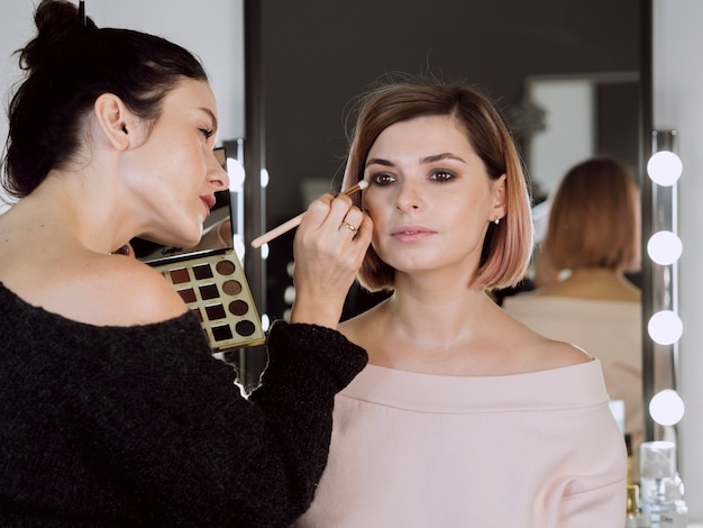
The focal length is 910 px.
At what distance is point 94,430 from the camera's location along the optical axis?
738 millimetres

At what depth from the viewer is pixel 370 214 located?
1141 millimetres

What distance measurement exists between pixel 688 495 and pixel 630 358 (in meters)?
0.33

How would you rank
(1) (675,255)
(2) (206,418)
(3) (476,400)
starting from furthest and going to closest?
(1) (675,255)
(3) (476,400)
(2) (206,418)

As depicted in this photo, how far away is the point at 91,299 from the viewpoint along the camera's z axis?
75 centimetres

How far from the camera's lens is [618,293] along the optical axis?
73.6 inches

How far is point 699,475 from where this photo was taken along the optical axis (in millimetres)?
1913

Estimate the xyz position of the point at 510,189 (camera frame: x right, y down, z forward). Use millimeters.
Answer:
(206, -97, 1177)

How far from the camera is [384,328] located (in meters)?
1.18

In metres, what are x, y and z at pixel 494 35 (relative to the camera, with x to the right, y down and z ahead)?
(0.30, -0.48, 1.90)

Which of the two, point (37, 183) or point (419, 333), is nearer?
point (37, 183)

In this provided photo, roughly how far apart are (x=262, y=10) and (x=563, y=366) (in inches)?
45.2

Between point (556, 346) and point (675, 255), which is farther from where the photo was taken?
point (675, 255)

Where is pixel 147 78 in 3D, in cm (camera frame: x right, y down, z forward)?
(-19, -18, 87)

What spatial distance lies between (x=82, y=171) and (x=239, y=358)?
108 cm

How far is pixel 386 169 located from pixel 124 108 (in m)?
0.38

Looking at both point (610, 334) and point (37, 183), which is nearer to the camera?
point (37, 183)

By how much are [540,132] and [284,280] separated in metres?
0.62

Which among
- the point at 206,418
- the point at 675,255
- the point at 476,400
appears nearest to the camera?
the point at 206,418

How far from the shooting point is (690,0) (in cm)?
190

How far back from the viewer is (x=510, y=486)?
102 centimetres

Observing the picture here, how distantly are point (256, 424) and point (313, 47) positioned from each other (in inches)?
50.2

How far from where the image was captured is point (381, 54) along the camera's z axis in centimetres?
190
